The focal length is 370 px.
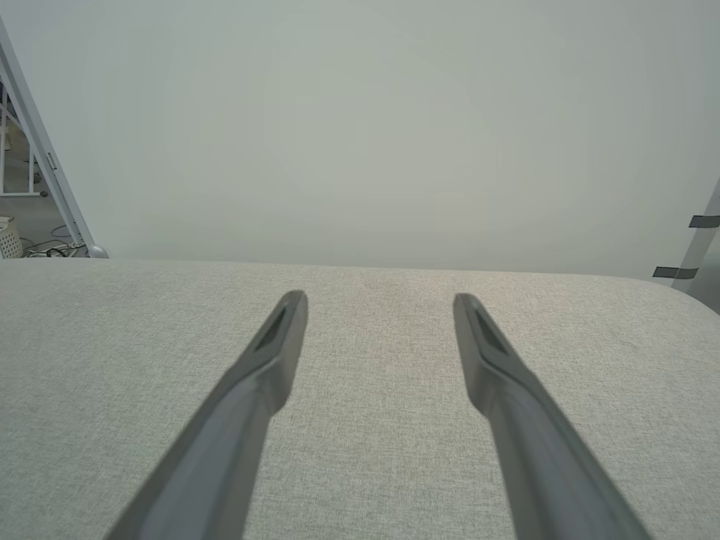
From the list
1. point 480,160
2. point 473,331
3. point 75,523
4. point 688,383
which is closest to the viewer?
point 473,331

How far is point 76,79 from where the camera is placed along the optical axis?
63.7 cm

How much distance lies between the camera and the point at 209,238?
0.754m

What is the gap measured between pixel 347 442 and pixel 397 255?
459 mm

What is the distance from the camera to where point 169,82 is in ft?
1.986

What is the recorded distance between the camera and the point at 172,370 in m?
0.313

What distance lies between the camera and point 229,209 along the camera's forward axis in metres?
0.709

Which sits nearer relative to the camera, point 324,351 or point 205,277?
point 324,351

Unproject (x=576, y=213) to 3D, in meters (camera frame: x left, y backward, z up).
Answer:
(-0.343, -0.571, 0.090)

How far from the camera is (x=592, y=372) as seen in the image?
30.2cm

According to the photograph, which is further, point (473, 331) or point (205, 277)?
point (205, 277)

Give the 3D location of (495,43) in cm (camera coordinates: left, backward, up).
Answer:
(-18.2, -48.1, 30.4)

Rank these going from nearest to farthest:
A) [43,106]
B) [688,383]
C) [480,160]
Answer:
[688,383], [480,160], [43,106]

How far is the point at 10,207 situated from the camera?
1852 millimetres

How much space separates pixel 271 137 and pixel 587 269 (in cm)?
58.1

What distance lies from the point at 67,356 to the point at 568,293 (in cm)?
51.5

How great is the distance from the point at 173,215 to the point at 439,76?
1.862 feet

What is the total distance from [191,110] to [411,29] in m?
0.383

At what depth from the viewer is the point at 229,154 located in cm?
64.9

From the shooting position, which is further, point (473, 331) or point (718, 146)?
point (718, 146)

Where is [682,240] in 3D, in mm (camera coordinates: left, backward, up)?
(-509, -556, 47)

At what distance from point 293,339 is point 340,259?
2.031 ft

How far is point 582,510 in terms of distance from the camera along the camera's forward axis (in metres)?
0.053
